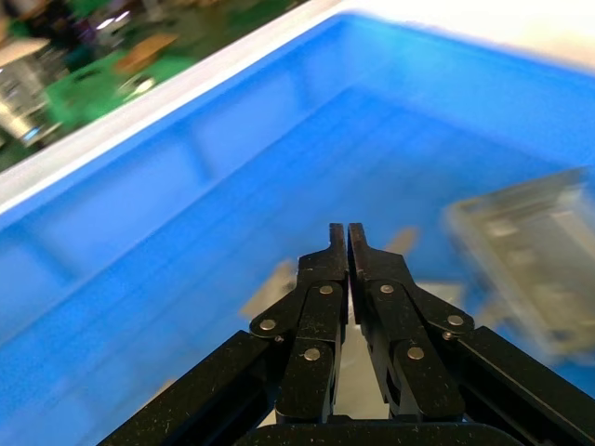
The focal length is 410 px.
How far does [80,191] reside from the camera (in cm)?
27.0

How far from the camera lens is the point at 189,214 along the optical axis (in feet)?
1.08

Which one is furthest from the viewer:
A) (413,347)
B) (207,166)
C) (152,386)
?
(207,166)

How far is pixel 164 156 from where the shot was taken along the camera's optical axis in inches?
11.95

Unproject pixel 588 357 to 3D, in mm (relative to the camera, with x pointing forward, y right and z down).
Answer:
(214, 162, 75)

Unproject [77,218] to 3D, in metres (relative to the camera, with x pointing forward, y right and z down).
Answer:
(0.276, -0.146, -0.003)

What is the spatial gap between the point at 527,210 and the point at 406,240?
88 mm

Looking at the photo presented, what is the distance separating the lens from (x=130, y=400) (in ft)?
0.77

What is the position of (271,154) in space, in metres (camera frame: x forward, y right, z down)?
(0.367, -0.023, -0.061)

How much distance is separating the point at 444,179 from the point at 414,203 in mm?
36

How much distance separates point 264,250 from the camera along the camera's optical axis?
29.4cm

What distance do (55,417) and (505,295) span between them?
0.27 metres

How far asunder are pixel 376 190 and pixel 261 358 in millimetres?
240

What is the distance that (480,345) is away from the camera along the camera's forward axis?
0.312 ft

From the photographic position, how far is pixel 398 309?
4.27 inches

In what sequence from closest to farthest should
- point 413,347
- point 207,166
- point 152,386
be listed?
point 413,347 < point 152,386 < point 207,166

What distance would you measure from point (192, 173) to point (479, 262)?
0.730 feet

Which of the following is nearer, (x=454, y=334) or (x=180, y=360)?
(x=454, y=334)

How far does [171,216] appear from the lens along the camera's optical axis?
12.91 inches

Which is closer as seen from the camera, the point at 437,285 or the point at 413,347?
the point at 413,347

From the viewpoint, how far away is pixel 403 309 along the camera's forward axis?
108mm

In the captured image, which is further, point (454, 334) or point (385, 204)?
point (385, 204)

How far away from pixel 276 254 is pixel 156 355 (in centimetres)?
10.1
